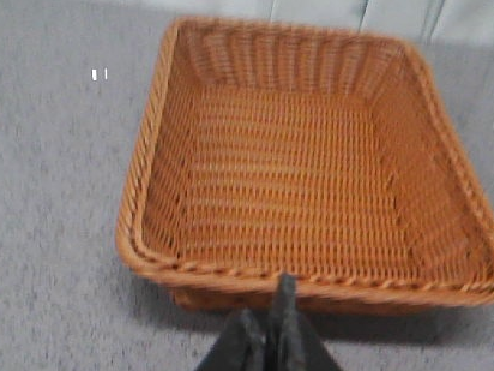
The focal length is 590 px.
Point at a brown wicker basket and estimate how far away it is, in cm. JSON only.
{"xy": [300, 151], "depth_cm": 51.8}
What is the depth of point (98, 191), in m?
0.462
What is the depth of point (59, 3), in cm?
69.8
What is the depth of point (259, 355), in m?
0.099
